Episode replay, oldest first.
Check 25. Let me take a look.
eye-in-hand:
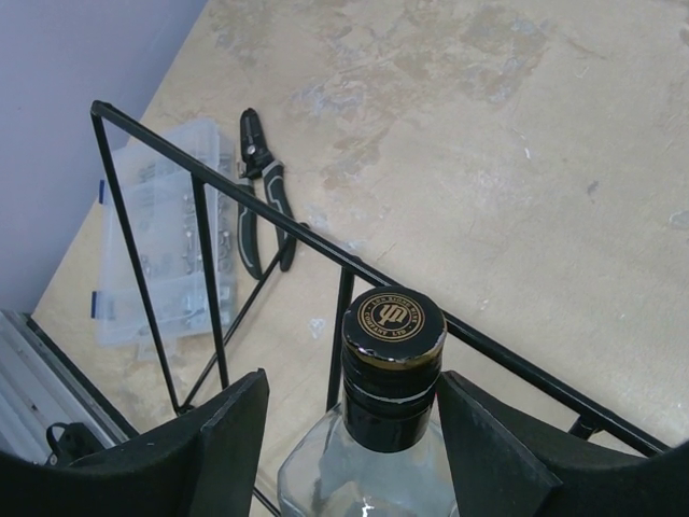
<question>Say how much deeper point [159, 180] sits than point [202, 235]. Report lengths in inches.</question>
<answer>9.6</answer>
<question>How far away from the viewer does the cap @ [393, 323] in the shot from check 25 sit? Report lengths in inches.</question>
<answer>5.0</answer>
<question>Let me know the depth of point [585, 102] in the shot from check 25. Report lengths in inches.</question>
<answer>13.4</answer>
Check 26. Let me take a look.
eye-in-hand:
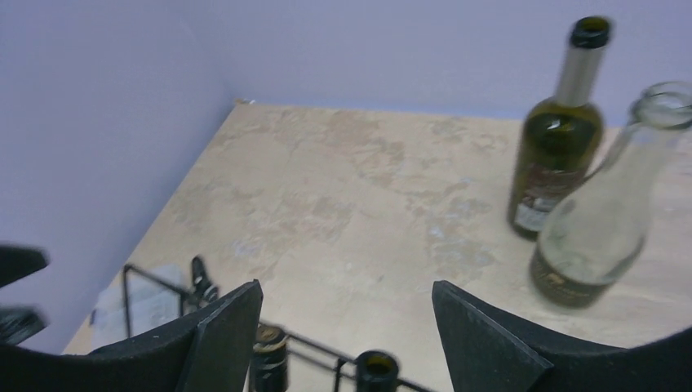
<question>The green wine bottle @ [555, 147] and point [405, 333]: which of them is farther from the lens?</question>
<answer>point [405, 333]</answer>
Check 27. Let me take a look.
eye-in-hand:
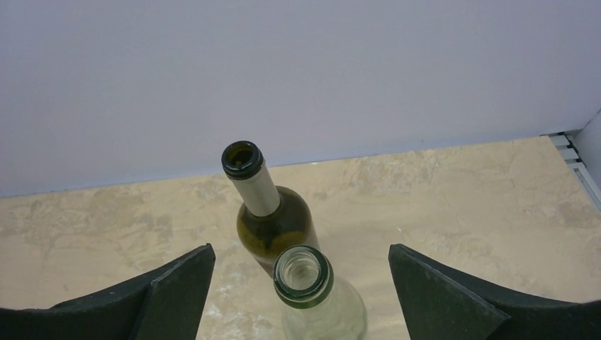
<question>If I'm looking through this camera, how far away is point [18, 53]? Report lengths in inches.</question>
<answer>14.9</answer>
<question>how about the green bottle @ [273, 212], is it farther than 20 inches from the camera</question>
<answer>No.</answer>
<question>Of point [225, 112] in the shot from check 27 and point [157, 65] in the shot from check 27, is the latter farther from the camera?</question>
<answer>No.</answer>
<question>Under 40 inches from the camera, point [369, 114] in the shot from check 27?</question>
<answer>Yes.</answer>
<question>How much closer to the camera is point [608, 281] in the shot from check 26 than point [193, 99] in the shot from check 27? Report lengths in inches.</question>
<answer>4.7</answer>
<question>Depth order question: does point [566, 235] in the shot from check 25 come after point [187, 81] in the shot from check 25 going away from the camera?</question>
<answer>No.</answer>
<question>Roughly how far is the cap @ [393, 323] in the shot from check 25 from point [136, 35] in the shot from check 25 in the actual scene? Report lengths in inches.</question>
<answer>22.0</answer>
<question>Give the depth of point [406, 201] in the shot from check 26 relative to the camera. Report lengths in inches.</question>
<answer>22.4</answer>
